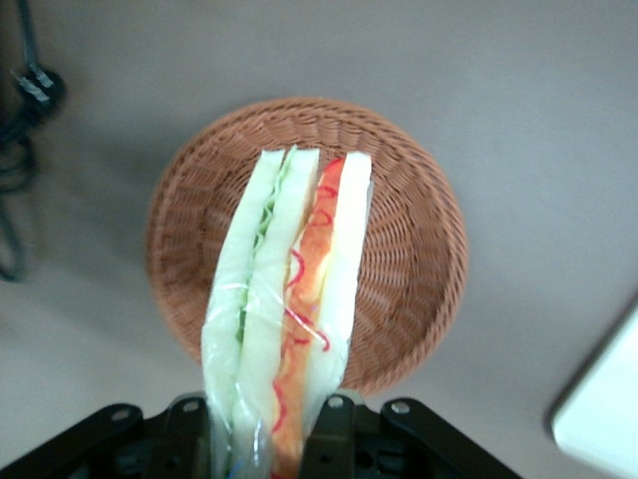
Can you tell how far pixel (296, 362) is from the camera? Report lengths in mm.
The depth of pixel (296, 362) is 117 millimetres.

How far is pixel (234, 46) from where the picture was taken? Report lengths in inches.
The range from the camera to pixel (234, 46) is 14.0 inches.

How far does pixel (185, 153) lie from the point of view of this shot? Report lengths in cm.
From the viewpoint of this photo, pixel (185, 153) is 32.9 centimetres away.

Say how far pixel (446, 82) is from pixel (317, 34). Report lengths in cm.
The direct distance between pixel (446, 82) and pixel (317, 34) works out to 12.5 centimetres.

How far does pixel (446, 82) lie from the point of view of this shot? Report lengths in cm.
In camera coordinates, pixel (446, 82) has a depth of 35.4 centimetres.

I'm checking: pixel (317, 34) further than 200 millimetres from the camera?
yes

